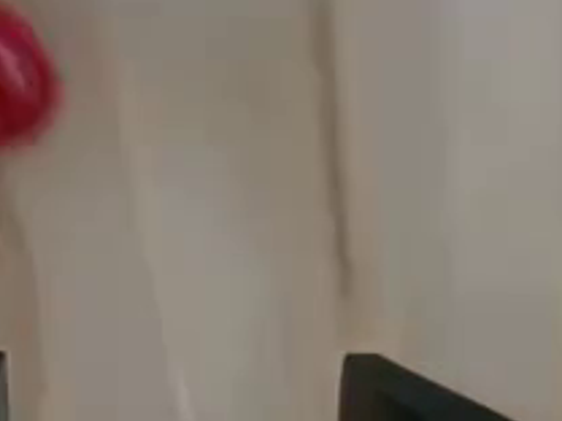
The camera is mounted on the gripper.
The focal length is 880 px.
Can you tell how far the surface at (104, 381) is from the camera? 6.6 inches
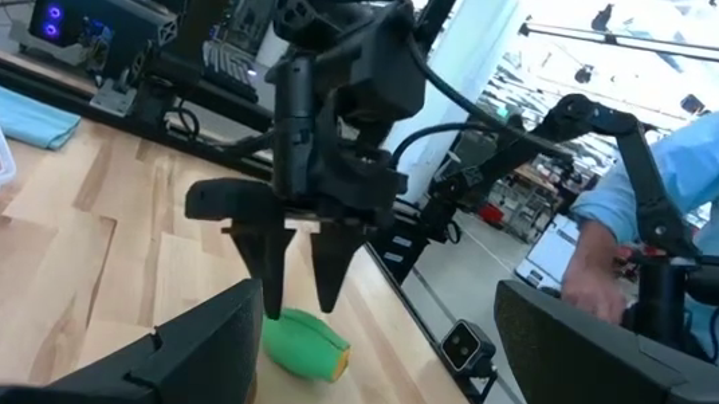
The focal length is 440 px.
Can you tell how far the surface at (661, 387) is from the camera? 2.3 inches
